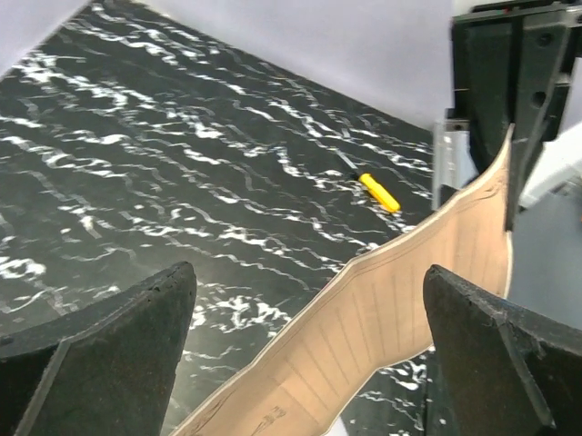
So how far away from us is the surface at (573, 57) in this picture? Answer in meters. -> 0.231 meters
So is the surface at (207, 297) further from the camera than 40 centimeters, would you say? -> Yes
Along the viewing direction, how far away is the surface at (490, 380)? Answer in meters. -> 0.089 meters
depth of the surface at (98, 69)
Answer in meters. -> 0.648 meters
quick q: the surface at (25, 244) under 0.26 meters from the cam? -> No
